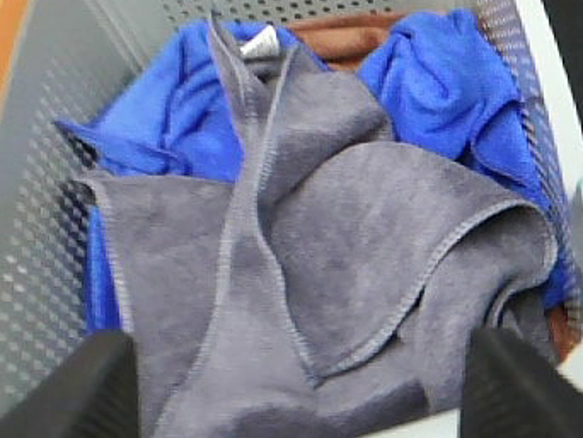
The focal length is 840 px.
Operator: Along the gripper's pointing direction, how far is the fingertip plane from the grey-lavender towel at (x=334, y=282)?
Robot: About 24.0 centimetres
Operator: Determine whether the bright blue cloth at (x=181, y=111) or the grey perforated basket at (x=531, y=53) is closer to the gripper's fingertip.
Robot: The grey perforated basket
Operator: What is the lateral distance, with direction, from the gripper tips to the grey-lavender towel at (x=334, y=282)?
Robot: Right 2.1 centimetres
